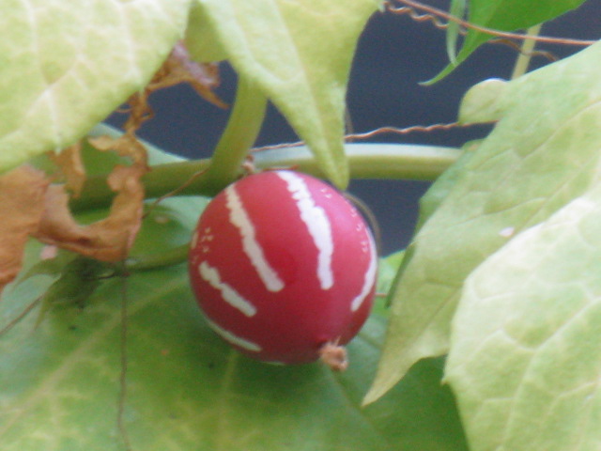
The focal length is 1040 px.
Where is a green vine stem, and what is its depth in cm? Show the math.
Pixel: (285, 157)
Edges: (71, 202), (460, 151)
Apparent span = √((460 - 71)² + (202 - 151)²) = 392 px
Physical span ≈ 4.7 cm
Depth = focal length × physical span / apparent span = 1040 × 4.7 / 392 = 12.5 cm
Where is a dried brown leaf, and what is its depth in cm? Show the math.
Pixel: (118, 217)
Edges: (69, 249), (146, 152)
Apparent span = √((146 - 69)² + (249 - 152)²) = 124 px
Physical span ≈ 1.2 cm
Depth = focal length × physical span / apparent span = 1040 × 1.2 / 124 = 10.1 cm
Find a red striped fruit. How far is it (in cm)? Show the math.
Pixel: (283, 267)
Edges: (232, 184), (343, 365)
Apparent span = √((343 - 232)² + (365 - 184)²) = 212 px
Physical span ≈ 2.0 cm
Depth = focal length × physical span / apparent span = 1040 × 2.0 / 212 = 9.8 cm
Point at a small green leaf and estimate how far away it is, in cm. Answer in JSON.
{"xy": [484, 101], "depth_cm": 10.2}
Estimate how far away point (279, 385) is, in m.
0.106
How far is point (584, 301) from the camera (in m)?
0.083
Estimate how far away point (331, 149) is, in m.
0.084
